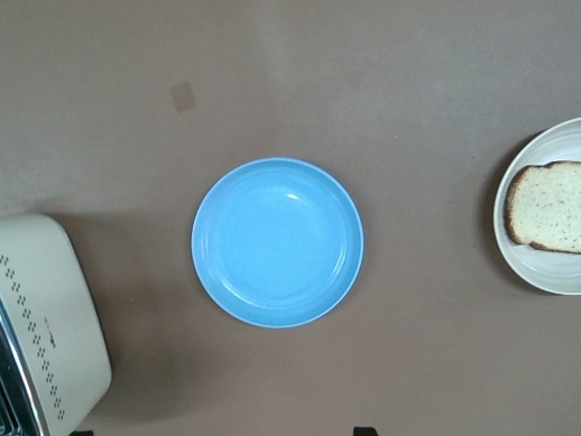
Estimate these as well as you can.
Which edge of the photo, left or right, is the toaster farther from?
Right.

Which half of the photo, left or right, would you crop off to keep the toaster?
Right.

